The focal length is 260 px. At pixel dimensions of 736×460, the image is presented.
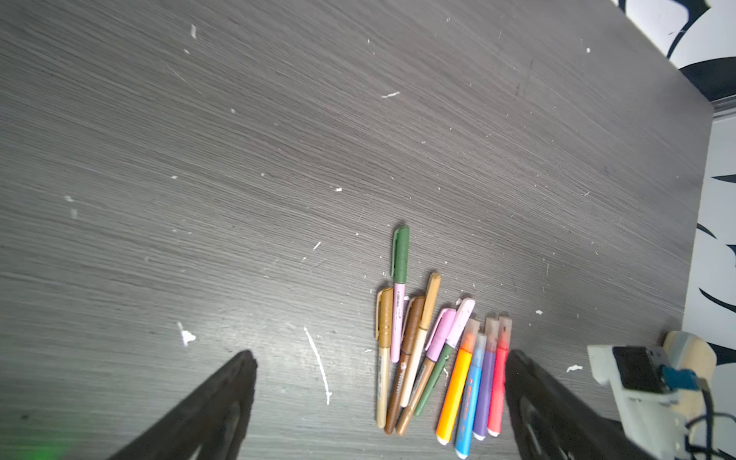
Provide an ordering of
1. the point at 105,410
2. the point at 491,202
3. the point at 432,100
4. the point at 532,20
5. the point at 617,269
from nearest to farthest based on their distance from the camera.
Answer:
the point at 105,410 < the point at 432,100 < the point at 491,202 < the point at 532,20 < the point at 617,269

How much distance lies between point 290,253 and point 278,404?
0.134 m

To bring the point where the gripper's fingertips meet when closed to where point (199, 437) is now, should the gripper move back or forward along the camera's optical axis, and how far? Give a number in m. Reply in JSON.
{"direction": "back", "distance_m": 0.026}

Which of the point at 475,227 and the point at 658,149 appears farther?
the point at 658,149

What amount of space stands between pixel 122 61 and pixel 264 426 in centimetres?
31.8

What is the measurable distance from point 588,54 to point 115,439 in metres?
0.711

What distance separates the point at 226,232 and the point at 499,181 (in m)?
0.321

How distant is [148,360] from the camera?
21.1cm

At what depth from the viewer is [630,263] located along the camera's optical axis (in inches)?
17.16

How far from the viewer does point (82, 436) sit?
0.646 ft

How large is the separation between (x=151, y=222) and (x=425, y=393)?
1.016ft

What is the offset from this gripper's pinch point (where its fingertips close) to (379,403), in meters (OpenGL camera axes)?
(0.003, -0.129, -0.176)

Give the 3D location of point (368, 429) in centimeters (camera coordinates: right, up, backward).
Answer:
(-1.0, -20.9, -27.3)

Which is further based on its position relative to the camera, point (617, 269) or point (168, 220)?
point (617, 269)

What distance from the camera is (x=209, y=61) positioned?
0.228 metres

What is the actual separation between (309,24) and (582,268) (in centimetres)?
47.7

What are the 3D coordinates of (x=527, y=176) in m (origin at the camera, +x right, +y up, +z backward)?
(0.207, 0.056, -0.357)

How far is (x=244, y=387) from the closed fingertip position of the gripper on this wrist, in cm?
4.6

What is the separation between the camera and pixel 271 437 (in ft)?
0.791

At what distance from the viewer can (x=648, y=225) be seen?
1.499 feet

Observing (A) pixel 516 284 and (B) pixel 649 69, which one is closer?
(A) pixel 516 284

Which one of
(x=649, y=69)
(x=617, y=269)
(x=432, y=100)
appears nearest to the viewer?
(x=432, y=100)

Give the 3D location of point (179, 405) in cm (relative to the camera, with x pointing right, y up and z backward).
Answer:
(-5.1, -4.5, -6.7)

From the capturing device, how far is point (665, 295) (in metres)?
0.471

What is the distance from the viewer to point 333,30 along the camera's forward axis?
26.7 cm

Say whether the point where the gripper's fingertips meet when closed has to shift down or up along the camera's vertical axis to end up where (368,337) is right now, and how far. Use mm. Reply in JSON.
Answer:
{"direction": "down", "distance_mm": 67}

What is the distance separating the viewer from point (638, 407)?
0.209m
